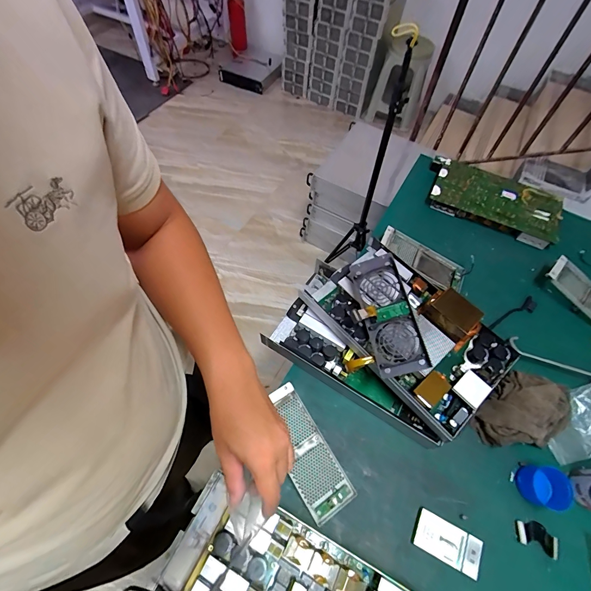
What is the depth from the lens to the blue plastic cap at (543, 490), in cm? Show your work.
Edge pixels: (513, 478), (574, 496)
Physical size across the line of sight ~ 11.1 cm
Apparent size = sqrt((574 - 513)**2 + (496 - 478)**2) = 64 px
Focal length ~ 320 px
Depth = focal length * physical size / apparent size = 320 * 11.1 / 64 = 55.5 cm
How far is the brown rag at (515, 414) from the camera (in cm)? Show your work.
Edge pixels: (475, 413), (571, 412)
Physical size across the line of sight ~ 18.5 cm
Apparent size = sqrt((571 - 475)**2 + (413 - 412)**2) = 96 px
Depth = focal length * physical size / apparent size = 320 * 18.5 / 96 = 61.7 cm
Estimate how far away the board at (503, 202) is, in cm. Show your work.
Edge pixels: (430, 168), (562, 218)
Physical size across the line of sight ~ 40.7 cm
Apparent size = sqrt((562 - 430)**2 + (218 - 168)**2) = 141 px
Depth = focal length * physical size / apparent size = 320 * 40.7 / 141 = 92.4 cm
